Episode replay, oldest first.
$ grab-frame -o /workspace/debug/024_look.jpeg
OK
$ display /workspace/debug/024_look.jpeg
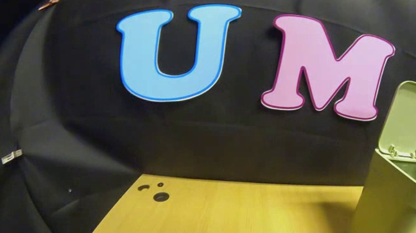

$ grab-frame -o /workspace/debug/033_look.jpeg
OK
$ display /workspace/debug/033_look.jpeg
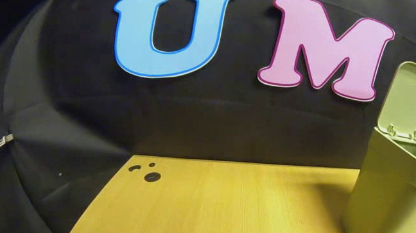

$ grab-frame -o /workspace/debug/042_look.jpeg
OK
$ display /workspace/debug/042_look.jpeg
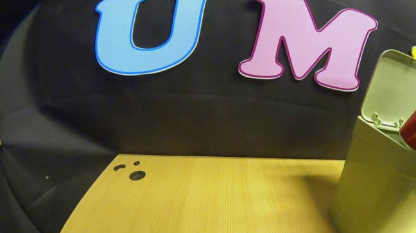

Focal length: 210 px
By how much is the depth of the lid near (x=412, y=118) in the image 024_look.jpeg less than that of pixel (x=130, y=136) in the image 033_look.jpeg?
14.9 inches.
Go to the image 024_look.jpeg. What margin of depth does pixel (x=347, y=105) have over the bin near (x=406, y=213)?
11.7 inches.
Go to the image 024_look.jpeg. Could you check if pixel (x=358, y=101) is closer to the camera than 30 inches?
Yes.
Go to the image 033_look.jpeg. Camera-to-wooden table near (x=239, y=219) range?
16.0 inches.
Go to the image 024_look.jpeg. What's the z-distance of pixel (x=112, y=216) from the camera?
19.2 inches.
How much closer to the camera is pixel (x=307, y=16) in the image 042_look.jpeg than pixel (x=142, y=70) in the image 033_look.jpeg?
3.7 inches.
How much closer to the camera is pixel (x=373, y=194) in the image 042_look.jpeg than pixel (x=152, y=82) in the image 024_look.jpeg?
11.3 inches.
